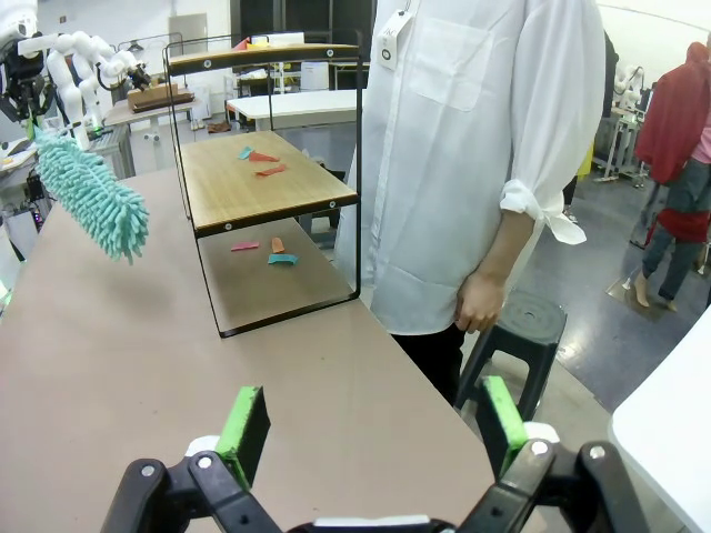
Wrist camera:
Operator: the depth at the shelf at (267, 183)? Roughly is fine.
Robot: about 52 cm
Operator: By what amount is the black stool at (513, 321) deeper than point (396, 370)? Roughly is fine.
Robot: about 76 cm
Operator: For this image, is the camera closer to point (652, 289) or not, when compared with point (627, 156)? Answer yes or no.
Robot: yes
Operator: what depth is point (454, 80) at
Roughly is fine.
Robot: about 52 cm
